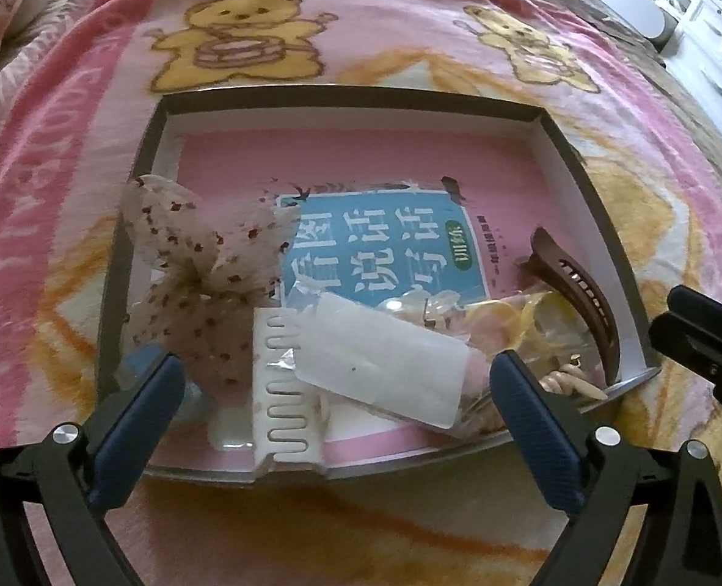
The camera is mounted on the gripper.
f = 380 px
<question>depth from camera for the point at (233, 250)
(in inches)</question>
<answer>~6.3in.</answer>
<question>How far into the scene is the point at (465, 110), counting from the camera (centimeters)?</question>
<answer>~25.9cm.</answer>
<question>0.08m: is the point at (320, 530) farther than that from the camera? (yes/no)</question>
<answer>Yes.</answer>
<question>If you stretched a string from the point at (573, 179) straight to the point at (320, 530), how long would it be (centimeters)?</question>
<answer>~28.5cm.</answer>
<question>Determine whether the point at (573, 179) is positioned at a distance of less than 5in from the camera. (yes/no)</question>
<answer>No.</answer>
